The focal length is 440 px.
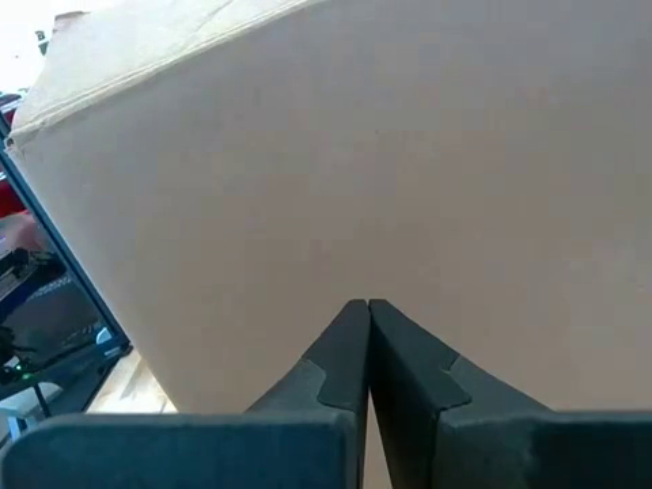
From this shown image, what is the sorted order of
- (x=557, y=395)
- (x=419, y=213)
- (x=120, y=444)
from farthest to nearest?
(x=557, y=395) > (x=419, y=213) > (x=120, y=444)

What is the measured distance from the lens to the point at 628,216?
6.42 inches

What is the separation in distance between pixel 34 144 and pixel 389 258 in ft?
0.404

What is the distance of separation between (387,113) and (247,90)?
0.046m

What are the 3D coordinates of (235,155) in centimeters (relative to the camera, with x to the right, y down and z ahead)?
(-3.0, -3.0, 14.7)

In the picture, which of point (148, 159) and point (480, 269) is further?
point (480, 269)

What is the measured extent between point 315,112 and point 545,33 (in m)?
0.079

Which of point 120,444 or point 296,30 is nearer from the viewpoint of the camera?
point 120,444

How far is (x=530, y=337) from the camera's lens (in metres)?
0.179

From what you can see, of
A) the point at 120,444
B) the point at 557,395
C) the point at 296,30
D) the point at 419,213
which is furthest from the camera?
the point at 557,395

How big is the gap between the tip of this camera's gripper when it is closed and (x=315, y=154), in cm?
6.6

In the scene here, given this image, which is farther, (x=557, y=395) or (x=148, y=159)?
(x=557, y=395)

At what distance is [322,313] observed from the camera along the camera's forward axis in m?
0.168

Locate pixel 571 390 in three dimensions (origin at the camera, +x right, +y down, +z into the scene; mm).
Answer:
(107, 64, 189)

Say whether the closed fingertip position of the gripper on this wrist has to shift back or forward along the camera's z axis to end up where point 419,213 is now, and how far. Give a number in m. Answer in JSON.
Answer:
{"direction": "forward", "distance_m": 0.050}

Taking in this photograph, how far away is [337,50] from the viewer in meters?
0.140

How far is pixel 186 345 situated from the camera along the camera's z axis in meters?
0.166

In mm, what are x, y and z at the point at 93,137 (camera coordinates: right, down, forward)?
(-74, -34, 140)

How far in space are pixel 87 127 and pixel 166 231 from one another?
1.60 inches

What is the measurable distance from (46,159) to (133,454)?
0.447 feet

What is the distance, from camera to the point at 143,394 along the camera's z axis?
21.48 inches

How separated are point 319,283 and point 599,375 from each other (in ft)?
0.428

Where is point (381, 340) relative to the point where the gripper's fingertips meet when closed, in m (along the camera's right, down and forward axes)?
(-0.001, 0.000, -0.024)

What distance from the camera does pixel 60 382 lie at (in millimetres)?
789

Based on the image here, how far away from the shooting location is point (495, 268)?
168mm

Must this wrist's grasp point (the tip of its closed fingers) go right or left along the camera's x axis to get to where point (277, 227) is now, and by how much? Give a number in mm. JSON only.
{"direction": "left", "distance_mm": 29}

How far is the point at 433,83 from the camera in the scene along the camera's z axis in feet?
0.475
